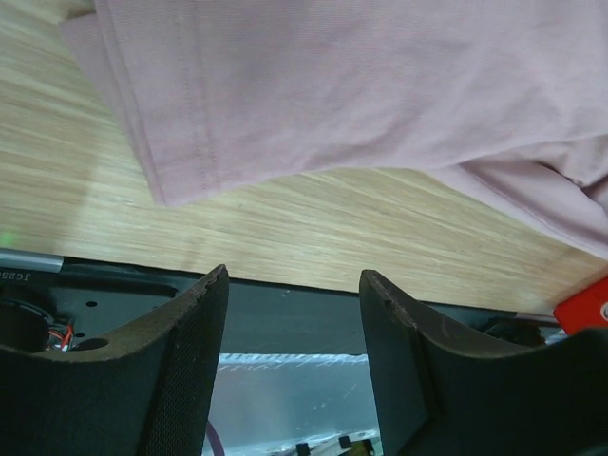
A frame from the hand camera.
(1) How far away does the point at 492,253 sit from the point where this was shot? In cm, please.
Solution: 34.3 cm.
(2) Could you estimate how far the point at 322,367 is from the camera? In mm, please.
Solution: 443 mm.
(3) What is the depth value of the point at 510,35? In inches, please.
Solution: 6.9 in.
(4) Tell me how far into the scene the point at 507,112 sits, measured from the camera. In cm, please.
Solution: 21.2 cm.
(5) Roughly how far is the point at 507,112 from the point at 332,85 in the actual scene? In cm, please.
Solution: 11.2 cm.
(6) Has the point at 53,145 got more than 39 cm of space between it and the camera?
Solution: No.
